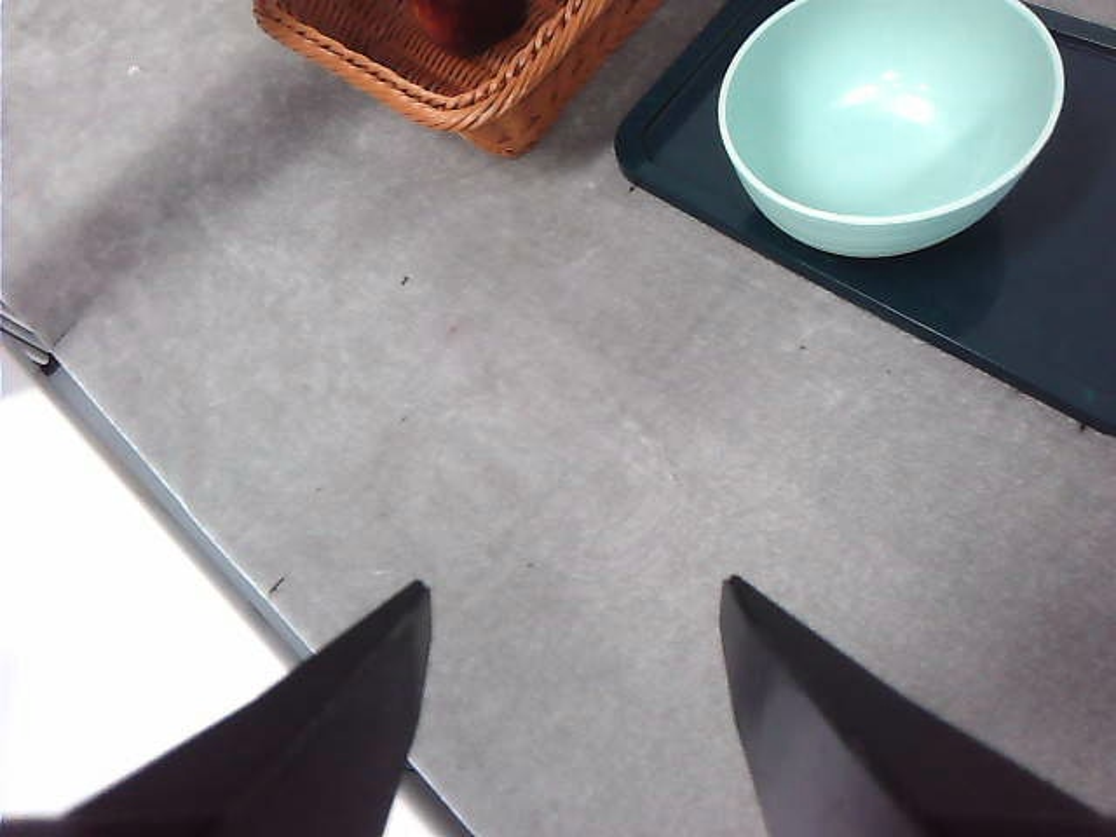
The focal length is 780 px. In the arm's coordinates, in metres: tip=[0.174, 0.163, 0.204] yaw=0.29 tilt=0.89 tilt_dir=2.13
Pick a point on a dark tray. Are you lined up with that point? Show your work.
Dark tray: at (1017, 295)
Where the gripper would land if lowered straight down: (729, 727)
Gap right in the picture ≈ 0.124 m
Gap up in the picture ≈ 0.155 m
Picture right, in the arm's axes = (cos(yaw), sin(yaw)) = (cos(0.29), sin(0.29)) = (0.958, 0.286)
Picture up, in the arm's axes = (-sin(yaw), cos(yaw)) = (-0.286, 0.958)
Move = gap right × picture right + gap up × picture up = 0.124 × (0.958, 0.286) + 0.155 × (-0.286, 0.958) = (0.074, 0.184) m
New position = tip + move = (0.174, 0.163) + (0.074, 0.184) = (0.248, 0.347) m
Length of the move = √(0.074² + 0.184²) = 0.198 m
Lined up (within 0.02 m)? 0.198 ≥ 0.02, so no
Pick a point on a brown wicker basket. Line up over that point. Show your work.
Brown wicker basket: at (506, 95)
Where the gripper would land if lowered straight down: (729, 727)
Gap right in the picture ≈ -0.066 m
Gap up in the picture ≈ 0.250 m
Picture right, in the arm's axes = (cos(yaw), sin(yaw)) = (cos(0.29), sin(0.29)) = (0.958, 0.286)
Picture up, in the arm's axes = (-sin(yaw), cos(yaw)) = (-0.286, 0.958)
Move = gap right × picture right + gap up × picture up = -0.066 × (0.958, 0.286) + 0.250 × (-0.286, 0.958) = (-0.135, 0.221) m
New position = tip + move = (0.174, 0.163) + (-0.135, 0.221) = (0.039, 0.384) m
Length of the move = √((-0.135)² + 0.221²) = 0.259 m
Lined up before the move (within 0.02 m)? 0.259 ≥ 0.02, so no
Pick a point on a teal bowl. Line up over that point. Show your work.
Teal bowl: at (881, 121)
Where the gripper would land if lowered straight down: (729, 727)
Gap right in the picture ≈ 0.089 m
Gap up in the picture ≈ 0.249 m
Picture right, in the arm's axes = (cos(yaw), sin(yaw)) = (cos(0.29), sin(0.29)) = (0.958, 0.286)
Picture up, in the arm's axes = (-sin(yaw), cos(yaw)) = (-0.286, 0.958)
Move = gap right × picture right + gap up × picture up = 0.089 × (0.958, 0.286) + 0.249 × (-0.286, 0.958) = (0.014, 0.264) m
New position = tip + move = (0.174, 0.163) + (0.014, 0.264) = (0.188, 0.427) m
Length of the move = √(0.014² + 0.264²) = 0.264 m
Lined up before the move (within 0.02 m)? 0.264 ≥ 0.02, so no
